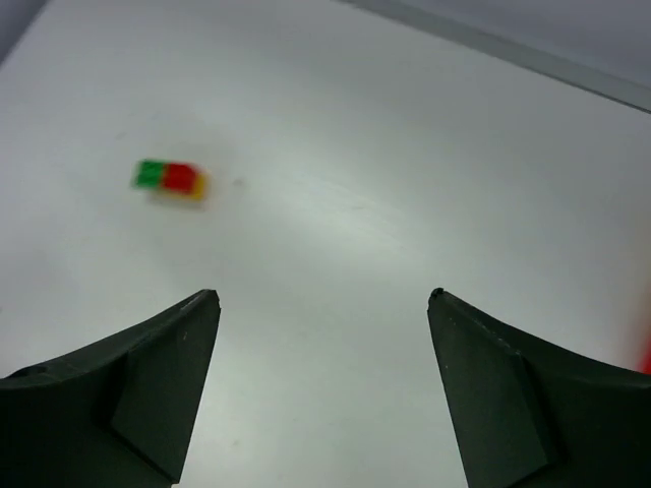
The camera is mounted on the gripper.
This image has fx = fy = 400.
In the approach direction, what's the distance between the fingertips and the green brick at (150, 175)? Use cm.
Around 26.7 centimetres forward.
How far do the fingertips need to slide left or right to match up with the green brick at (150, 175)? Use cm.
Looks like 19.5 centimetres left.
